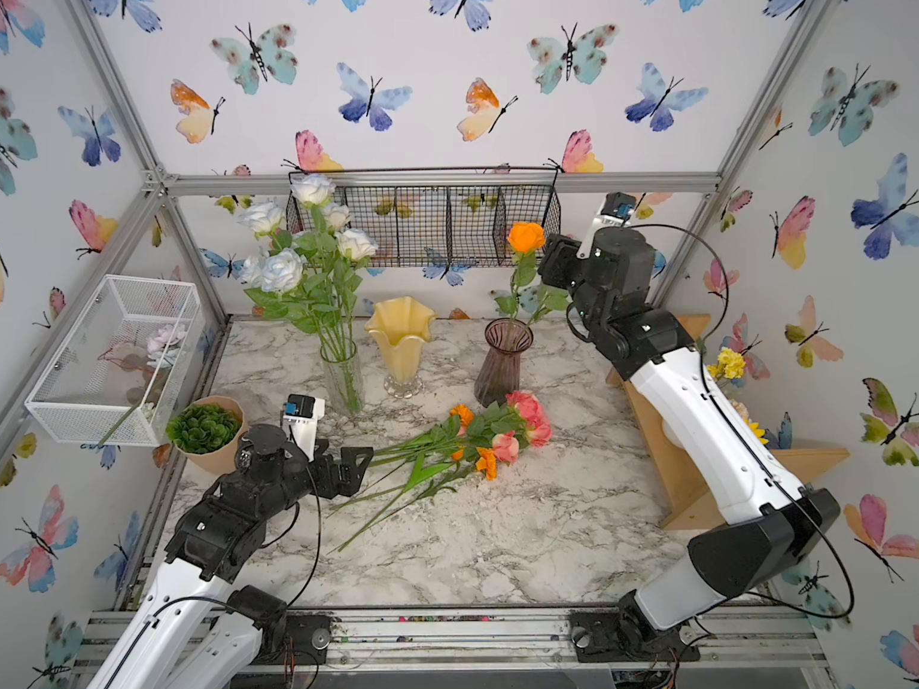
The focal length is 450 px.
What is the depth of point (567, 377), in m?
1.102
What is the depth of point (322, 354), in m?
0.912
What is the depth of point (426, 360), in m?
1.145
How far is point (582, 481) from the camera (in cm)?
94.3
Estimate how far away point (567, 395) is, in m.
1.081
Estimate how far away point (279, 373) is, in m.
1.120
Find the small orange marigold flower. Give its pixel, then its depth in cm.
(465, 412), 99.9 cm
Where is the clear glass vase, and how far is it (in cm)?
(338, 355), 94.6 cm
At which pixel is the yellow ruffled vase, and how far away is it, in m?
(401, 326), 0.989 m
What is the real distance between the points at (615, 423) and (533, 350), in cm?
26.6
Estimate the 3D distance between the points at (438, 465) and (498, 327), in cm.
31.6
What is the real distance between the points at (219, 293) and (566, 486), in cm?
98.6
